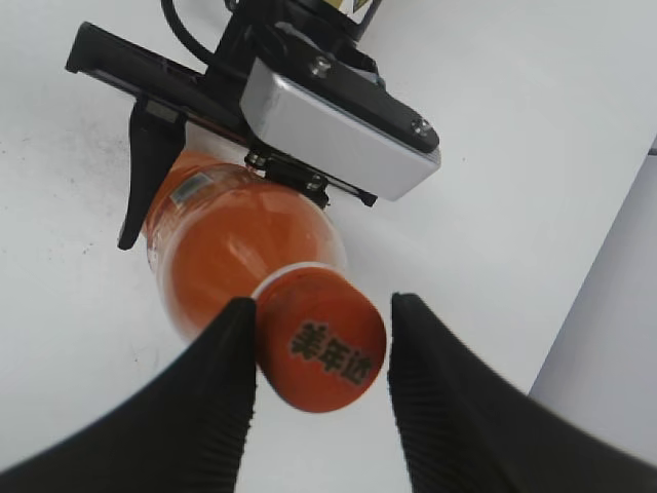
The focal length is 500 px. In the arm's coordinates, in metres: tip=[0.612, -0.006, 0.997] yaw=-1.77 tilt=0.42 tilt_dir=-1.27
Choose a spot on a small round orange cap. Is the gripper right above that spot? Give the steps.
Small round orange cap: pixel (319, 349)
Where the gripper would land: (326, 333)
Gap right in the image ≈ -0.008 m
Gap up in the image ≈ 0.004 m
Image right, in the arm's axes = (cos(yaw), sin(yaw)) = (cos(-1.77), sin(-1.77)) = (-0.198, -0.980)
Image up, in the arm's axes = (-sin(yaw), cos(yaw)) = (0.980, -0.198)
Move = gap right · image right + gap up · image up = -0.008 · (-0.198, -0.980) + 0.004 · (0.980, -0.198) = (0.006, 0.007) m
Target = tip + move = (0.612, -0.006) + (0.006, 0.007) = (0.618, 0.001) m
Distance to move = √(0.006² + 0.007²) = 0.009 m
Lined up (within 0.02 m)? 0.009 < 0.02, so yes
